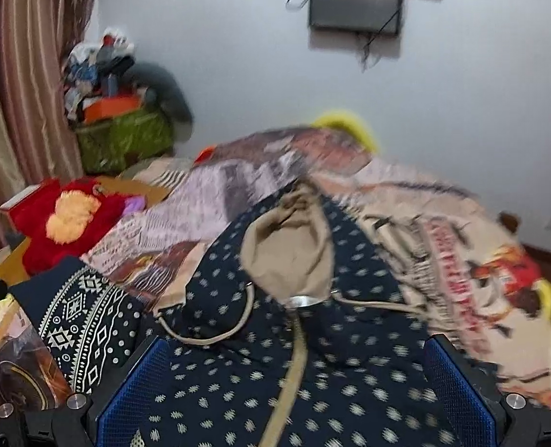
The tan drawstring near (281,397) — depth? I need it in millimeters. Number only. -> 253
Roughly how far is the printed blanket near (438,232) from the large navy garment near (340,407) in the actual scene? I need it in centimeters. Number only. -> 33.0
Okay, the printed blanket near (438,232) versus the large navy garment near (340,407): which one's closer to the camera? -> large navy garment
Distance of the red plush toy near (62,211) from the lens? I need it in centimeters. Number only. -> 54.4
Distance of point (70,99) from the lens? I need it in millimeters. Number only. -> 1365
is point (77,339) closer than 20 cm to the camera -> Nope.
